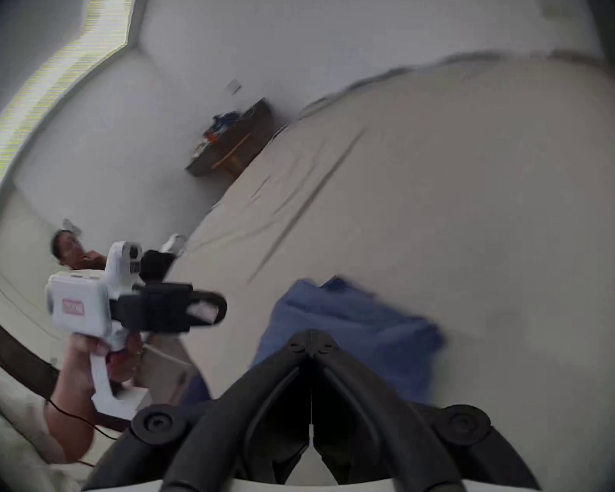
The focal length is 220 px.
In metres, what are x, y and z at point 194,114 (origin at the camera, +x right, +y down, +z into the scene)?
(-1.174, -1.343, 1.825)

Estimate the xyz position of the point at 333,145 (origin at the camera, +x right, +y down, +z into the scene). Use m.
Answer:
(0.083, -0.325, 0.662)

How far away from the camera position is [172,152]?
1829 mm

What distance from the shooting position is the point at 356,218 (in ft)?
1.303

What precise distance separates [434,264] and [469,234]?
6.5 cm

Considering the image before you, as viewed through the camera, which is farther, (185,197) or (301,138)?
(185,197)

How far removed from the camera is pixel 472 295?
0.659 ft

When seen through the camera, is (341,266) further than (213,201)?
No

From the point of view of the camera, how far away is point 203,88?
5.411ft

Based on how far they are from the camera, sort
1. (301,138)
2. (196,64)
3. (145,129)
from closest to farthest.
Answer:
(301,138) < (196,64) < (145,129)

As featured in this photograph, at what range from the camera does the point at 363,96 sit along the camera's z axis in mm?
853

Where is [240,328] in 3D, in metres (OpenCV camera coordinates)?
(-0.134, 0.165, 0.410)

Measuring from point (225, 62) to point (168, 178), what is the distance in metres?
1.218

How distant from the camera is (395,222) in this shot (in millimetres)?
335

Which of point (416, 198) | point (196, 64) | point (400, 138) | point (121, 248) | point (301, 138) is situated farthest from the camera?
point (196, 64)

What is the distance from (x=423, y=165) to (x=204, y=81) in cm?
218.6

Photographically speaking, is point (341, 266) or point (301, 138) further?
point (301, 138)

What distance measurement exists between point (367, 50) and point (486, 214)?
1.178 m

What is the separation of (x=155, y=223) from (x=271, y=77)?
5.534ft

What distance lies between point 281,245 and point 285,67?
4.566 feet

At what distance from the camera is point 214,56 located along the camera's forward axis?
1.246 metres

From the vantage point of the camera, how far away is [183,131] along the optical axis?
183.3 centimetres

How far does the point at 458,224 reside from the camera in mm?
260
